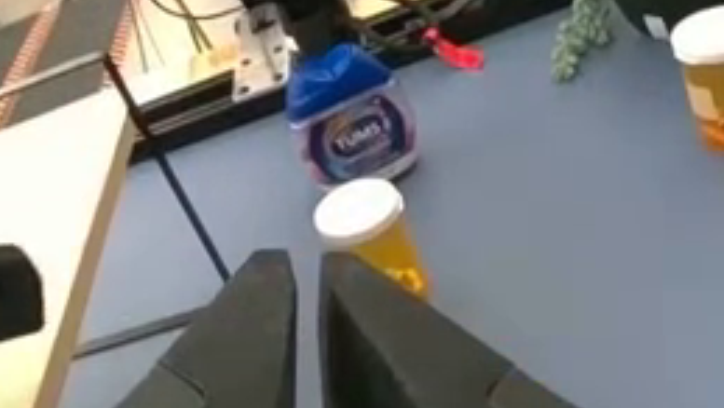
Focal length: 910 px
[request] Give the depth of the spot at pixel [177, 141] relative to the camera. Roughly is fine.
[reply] 73 cm.
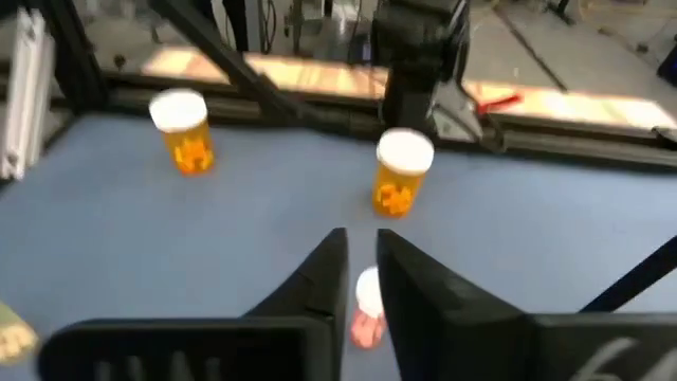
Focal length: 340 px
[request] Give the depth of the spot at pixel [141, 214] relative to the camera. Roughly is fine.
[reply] 30 cm.
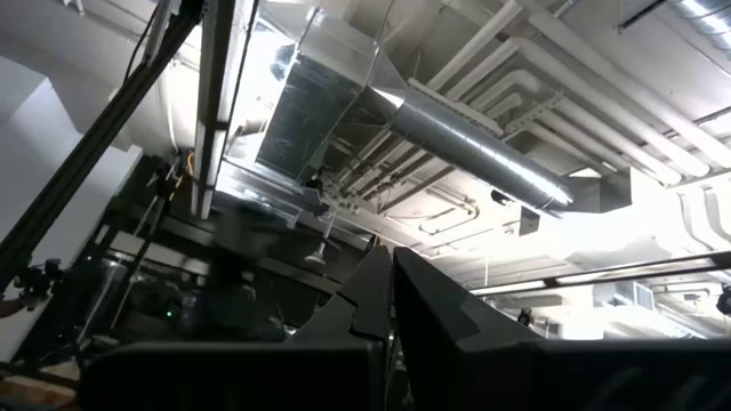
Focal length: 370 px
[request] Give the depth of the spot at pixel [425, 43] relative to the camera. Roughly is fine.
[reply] 204 cm.
